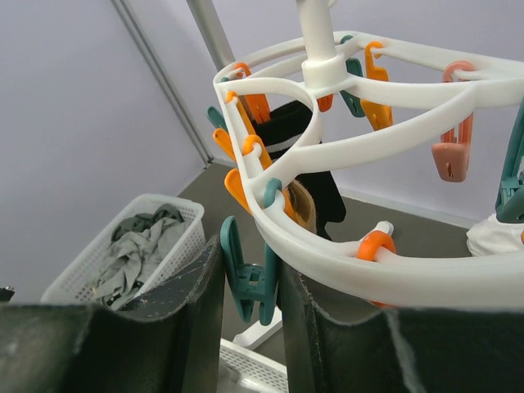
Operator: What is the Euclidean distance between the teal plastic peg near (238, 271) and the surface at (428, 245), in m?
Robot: 0.595 metres
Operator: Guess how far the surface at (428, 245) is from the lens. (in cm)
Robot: 59.7 centimetres
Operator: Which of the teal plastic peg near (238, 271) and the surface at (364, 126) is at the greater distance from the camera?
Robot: The surface at (364, 126)
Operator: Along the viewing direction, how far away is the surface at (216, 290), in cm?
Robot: 8.5 centimetres
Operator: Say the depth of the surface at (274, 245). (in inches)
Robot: 4.0 inches
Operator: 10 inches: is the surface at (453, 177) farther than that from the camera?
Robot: No
